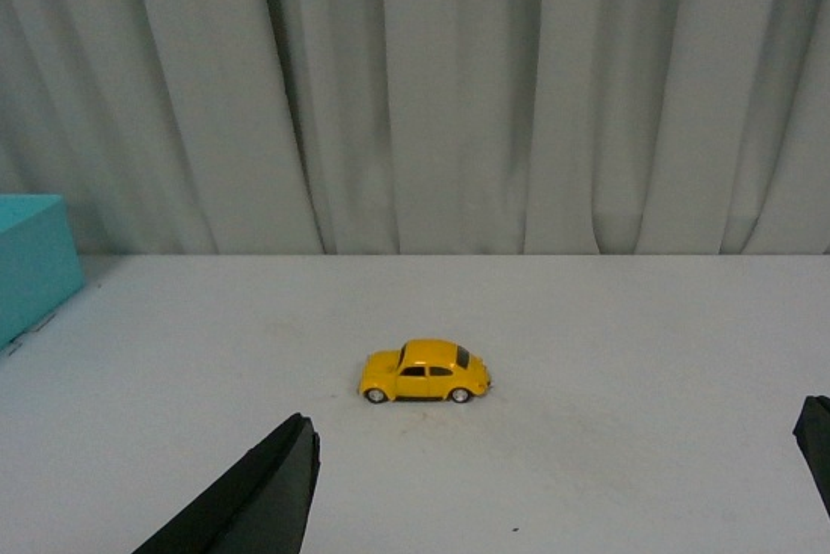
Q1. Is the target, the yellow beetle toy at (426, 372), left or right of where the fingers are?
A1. Hmm, left.

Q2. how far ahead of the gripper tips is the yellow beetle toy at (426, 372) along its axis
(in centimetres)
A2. Roughly 29.2 centimetres ahead of the tips.

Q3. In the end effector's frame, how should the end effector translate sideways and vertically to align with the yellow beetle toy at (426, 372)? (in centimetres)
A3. The gripper should go 5.3 centimetres to the left and 22.2 centimetres down.

